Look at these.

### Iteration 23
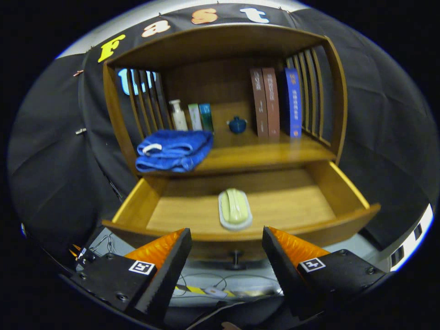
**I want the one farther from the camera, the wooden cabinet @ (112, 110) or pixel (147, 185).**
Pixel (147, 185)


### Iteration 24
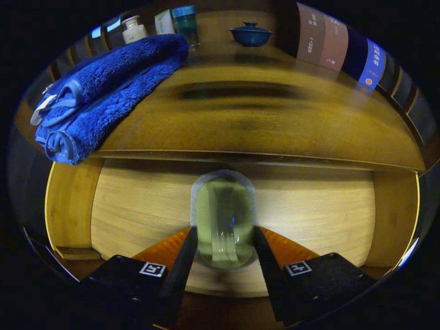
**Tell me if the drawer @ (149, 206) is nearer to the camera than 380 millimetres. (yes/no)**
Yes

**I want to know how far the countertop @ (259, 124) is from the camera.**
Approximately 80 millimetres

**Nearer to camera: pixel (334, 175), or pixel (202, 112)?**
Pixel (202, 112)

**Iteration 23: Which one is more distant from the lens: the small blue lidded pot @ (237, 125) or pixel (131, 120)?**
Pixel (131, 120)

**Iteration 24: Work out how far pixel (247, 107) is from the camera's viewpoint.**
Approximately 87 millimetres

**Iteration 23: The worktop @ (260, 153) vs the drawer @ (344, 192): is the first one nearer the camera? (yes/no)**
No

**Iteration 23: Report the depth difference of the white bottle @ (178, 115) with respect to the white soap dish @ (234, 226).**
Approximately 205 millimetres

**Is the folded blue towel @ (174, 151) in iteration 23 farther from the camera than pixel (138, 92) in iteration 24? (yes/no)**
Yes

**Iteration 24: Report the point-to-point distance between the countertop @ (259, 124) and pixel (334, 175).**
Approximately 183 millimetres

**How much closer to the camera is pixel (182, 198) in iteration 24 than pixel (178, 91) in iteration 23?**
381 millimetres

